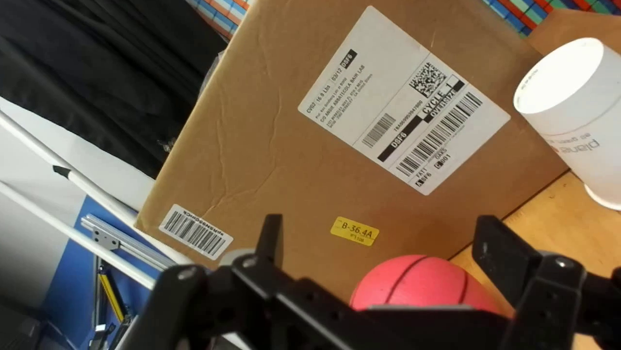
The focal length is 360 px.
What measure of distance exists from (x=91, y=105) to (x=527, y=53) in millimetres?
959

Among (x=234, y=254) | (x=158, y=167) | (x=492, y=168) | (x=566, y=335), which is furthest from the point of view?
(x=158, y=167)

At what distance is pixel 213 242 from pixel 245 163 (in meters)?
0.121

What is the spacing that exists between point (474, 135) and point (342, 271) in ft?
0.682

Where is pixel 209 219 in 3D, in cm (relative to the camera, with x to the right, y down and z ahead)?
(-11.4, 4.7, 39.5)

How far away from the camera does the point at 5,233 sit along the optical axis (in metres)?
1.391

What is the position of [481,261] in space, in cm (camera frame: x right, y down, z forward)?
(7.3, 3.6, 15.3)

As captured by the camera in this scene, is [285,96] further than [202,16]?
No

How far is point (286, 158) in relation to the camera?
0.340 m

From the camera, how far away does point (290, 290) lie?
0.305 feet

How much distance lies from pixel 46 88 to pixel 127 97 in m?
0.267

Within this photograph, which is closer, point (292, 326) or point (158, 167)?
point (292, 326)

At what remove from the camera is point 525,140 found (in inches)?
12.12

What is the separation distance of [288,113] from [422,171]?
134 mm

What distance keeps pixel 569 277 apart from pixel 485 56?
21.6 centimetres

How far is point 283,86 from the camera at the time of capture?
11.91 inches

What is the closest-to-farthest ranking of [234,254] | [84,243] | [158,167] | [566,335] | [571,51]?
[566,335] < [571,51] < [234,254] < [158,167] < [84,243]

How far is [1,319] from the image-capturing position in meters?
1.510

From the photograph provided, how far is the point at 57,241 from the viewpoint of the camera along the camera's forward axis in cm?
142.3

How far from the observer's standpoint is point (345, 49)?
28.2cm

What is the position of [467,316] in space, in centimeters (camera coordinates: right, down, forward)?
(4.1, 3.6, 9.3)

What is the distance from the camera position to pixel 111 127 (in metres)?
0.920
